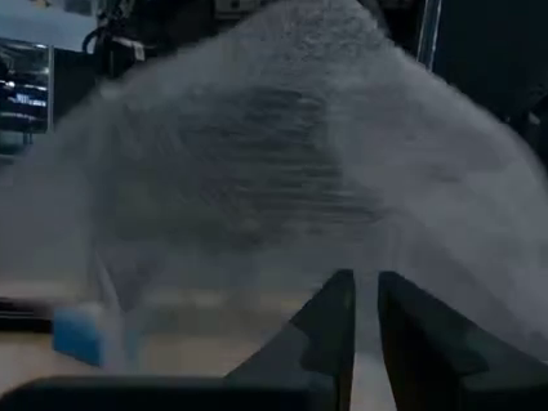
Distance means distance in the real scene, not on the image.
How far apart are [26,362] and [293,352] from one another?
58.7 centimetres

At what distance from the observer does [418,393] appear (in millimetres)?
69

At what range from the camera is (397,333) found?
0.080 metres

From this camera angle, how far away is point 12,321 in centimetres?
61.3

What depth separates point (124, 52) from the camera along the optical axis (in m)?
0.620

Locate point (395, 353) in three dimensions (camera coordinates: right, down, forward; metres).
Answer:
(0.025, 0.031, 0.083)

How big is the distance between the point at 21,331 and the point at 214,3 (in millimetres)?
534

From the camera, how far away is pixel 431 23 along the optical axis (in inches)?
26.38

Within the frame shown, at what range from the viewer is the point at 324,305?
8.0 cm

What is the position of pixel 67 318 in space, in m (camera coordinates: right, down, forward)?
(-0.259, 0.145, 0.560)

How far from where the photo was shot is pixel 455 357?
58 millimetres

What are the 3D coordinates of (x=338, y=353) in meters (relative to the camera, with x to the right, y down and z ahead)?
(0.010, 0.023, 0.062)

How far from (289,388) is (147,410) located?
12mm

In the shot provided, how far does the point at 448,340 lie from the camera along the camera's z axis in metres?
0.064

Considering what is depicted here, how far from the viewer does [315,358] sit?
0.060 meters

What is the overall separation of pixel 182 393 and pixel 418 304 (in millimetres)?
57
